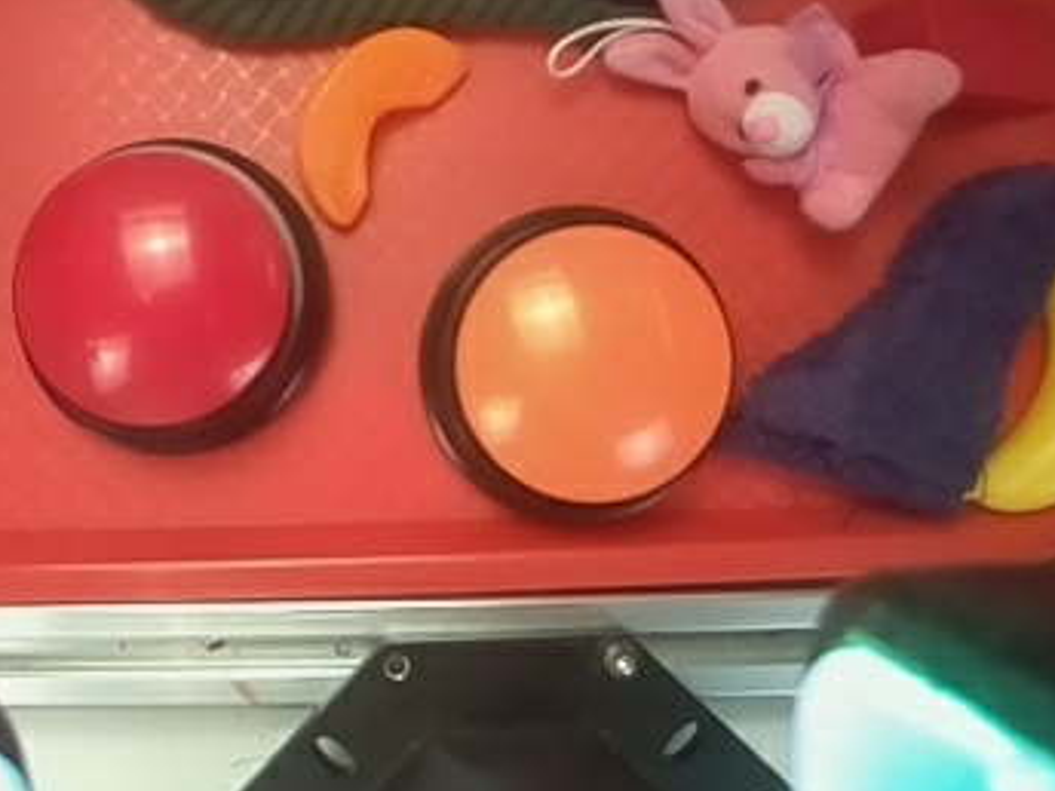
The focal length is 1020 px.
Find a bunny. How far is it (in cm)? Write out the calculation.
Location: (820, 118)
Edge pixels: (724, 148), (821, 10)
Apparent span = √((821 - 724)² + (148 - 10)²) = 169 px
Real span ≈ 4.2 cm
Depth = focal length · real span / apparent span = 1020 · 4.2 / 169 = 25.3 cm
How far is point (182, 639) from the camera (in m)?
0.288
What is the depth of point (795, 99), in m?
0.258
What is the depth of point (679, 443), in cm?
25.8
